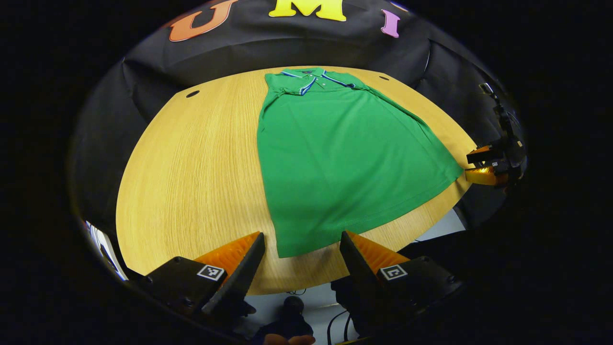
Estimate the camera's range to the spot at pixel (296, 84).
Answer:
34.1 centimetres
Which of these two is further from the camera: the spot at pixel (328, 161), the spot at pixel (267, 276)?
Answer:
the spot at pixel (328, 161)
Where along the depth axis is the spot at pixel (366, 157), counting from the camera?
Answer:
20.8 centimetres
